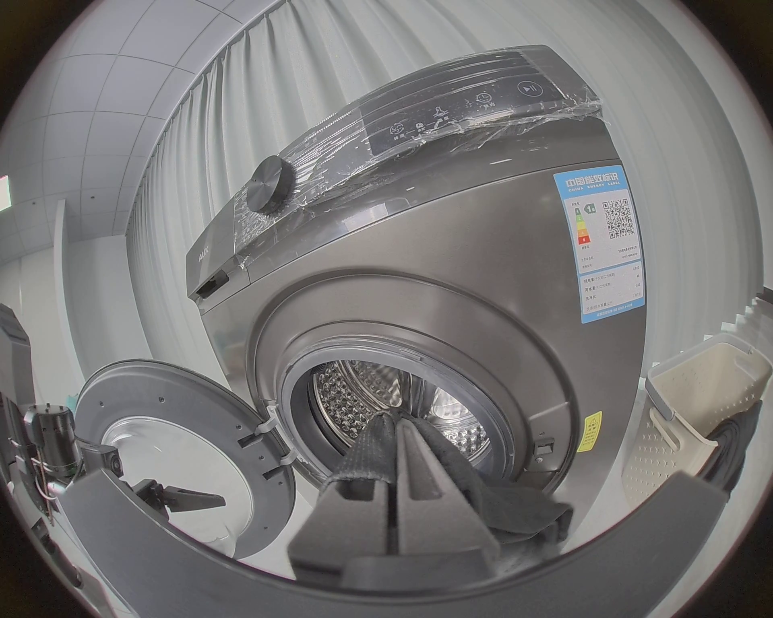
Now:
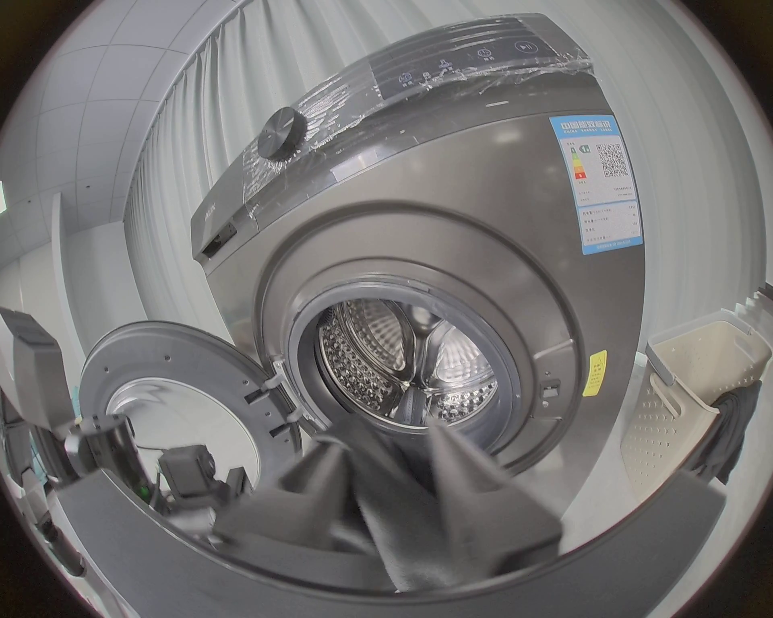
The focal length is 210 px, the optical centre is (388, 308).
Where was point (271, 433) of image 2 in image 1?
[264, 476]
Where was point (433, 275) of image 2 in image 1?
[425, 341]
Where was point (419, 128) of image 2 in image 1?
[411, 190]
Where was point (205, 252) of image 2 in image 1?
[200, 293]
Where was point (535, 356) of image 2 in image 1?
[529, 418]
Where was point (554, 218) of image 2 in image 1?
[553, 286]
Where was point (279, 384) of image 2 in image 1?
[273, 428]
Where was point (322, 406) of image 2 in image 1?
[316, 450]
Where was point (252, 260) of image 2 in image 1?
[244, 309]
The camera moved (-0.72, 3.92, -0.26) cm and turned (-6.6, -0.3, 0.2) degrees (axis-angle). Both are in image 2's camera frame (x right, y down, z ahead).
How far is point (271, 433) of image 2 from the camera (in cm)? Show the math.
Match in image 1: (264, 476)
Lens distortion: too large to triangulate
Estimated depth ≈ 30.6 cm
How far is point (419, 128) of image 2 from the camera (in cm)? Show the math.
Match in image 1: (411, 190)
Lens distortion: too large to triangulate
Estimated depth ≈ 13.5 cm
